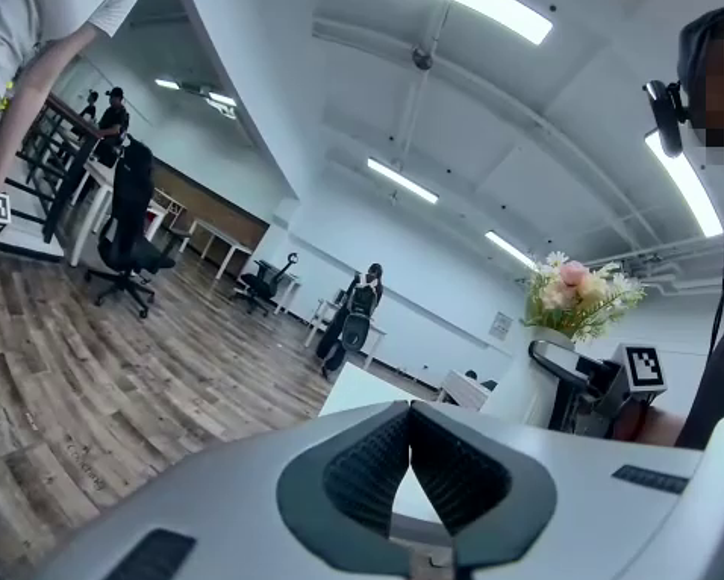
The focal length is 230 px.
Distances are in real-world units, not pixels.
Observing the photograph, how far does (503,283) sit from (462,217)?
1850 mm

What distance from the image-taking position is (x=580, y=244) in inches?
109.79

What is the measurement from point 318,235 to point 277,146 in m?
1.941

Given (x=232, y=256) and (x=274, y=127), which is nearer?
(x=274, y=127)

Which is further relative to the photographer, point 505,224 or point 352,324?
point 505,224

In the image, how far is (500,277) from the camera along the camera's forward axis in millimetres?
4542

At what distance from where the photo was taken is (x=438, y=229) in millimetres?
4664

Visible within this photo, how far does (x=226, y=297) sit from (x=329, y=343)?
5.874ft

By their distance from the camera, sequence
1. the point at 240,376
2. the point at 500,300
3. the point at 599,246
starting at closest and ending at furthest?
the point at 240,376, the point at 599,246, the point at 500,300

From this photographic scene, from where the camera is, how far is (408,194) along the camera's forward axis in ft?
14.736

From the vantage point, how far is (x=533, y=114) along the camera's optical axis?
5.366 ft

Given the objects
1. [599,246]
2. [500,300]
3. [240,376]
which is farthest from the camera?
[500,300]

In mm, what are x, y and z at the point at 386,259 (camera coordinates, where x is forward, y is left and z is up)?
(4710, -509, 631)

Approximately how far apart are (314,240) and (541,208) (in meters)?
4.296

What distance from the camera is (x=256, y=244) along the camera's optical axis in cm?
490.7

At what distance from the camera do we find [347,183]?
484.1 centimetres

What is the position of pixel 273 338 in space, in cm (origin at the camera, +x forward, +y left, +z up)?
(300.9, 118.5, -63.8)

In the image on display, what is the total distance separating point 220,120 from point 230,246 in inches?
133.89

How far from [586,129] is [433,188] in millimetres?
2517

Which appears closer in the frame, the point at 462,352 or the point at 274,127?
the point at 274,127

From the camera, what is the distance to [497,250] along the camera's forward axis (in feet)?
14.299

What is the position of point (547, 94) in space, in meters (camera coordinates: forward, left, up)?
(1.442, -1.824, 2.087)

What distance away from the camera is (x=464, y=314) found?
4.594m
